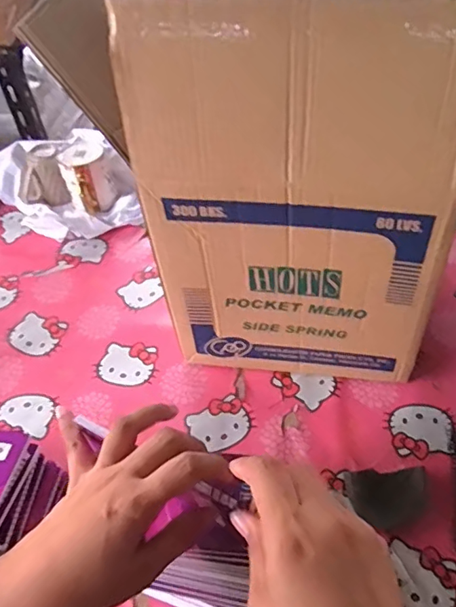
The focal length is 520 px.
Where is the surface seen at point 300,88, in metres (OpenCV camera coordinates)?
(0.060, -0.170, 0.441)

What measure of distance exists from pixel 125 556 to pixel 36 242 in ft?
2.334

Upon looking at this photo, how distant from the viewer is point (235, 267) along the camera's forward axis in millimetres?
580

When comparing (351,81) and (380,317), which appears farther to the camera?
(380,317)

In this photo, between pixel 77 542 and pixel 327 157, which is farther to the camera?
pixel 327 157

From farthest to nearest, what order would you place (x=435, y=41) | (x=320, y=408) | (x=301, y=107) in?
(x=320, y=408)
(x=301, y=107)
(x=435, y=41)

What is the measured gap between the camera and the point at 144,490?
0.297m

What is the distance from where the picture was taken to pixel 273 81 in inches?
17.43

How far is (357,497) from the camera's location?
1.795 feet

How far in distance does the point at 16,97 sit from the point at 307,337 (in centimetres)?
80.9

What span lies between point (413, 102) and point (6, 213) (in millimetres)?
778

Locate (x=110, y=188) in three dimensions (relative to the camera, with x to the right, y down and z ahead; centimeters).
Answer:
(-20.2, -19.3, 95.4)

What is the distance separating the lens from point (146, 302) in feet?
2.668

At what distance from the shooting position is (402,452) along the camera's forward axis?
59.9cm

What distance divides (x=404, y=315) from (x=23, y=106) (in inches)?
35.38

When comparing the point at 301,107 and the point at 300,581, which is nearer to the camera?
the point at 300,581

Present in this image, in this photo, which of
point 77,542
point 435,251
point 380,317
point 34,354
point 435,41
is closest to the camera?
point 77,542

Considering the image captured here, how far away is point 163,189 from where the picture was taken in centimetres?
51.9

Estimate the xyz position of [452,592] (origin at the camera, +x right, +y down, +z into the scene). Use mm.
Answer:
(232, 298, 487)

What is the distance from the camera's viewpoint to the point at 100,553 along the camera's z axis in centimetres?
28.2

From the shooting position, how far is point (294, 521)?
0.242 m

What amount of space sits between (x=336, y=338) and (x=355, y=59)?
312 millimetres

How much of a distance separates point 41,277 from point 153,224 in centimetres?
38.5
